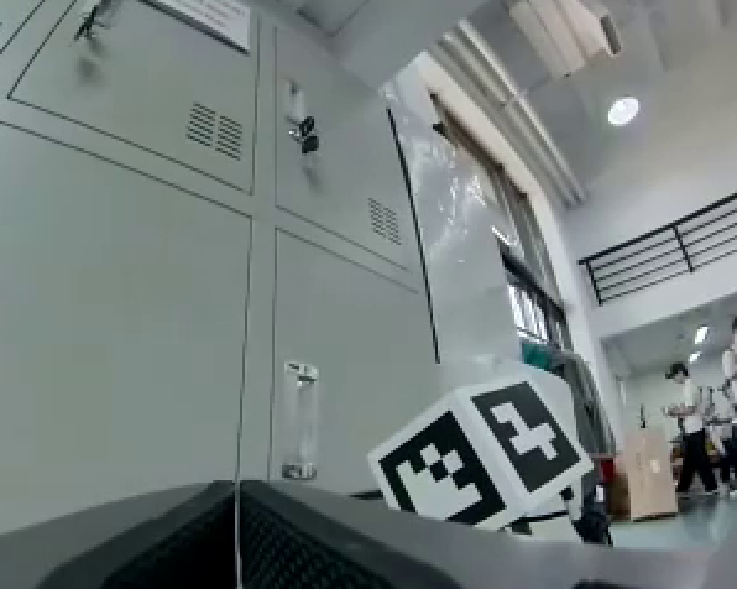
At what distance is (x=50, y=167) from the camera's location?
0.212m

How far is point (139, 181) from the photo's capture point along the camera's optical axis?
27.4 centimetres

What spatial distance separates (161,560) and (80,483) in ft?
0.602

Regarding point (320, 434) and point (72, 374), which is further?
point (320, 434)

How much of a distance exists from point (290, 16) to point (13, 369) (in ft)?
5.811

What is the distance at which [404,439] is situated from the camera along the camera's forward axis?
18.9cm

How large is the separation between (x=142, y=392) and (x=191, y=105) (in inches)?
12.44

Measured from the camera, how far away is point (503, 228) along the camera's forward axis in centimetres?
419.0

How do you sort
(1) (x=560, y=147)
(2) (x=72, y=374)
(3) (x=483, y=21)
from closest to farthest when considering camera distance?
(2) (x=72, y=374) < (3) (x=483, y=21) < (1) (x=560, y=147)

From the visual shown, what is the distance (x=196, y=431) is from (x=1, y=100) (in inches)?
12.87

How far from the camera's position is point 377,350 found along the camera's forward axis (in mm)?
455

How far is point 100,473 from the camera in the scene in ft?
0.599

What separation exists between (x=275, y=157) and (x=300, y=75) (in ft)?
0.748

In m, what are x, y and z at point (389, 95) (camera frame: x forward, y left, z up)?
(2.163, -0.178, 1.177)

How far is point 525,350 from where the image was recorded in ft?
6.789

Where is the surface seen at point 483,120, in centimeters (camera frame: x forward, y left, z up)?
(462.1, -150.8, 211.6)

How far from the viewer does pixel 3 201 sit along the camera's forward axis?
17.6 centimetres

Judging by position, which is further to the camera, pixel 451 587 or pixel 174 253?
pixel 174 253

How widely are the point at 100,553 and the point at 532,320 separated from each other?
4.277 m

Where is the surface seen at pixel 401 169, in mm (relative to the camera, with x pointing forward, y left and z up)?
(754, -73, 246)

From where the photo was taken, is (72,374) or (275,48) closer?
(72,374)

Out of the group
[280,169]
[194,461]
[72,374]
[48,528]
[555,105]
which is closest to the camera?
[48,528]

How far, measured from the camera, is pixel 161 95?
32.6 cm
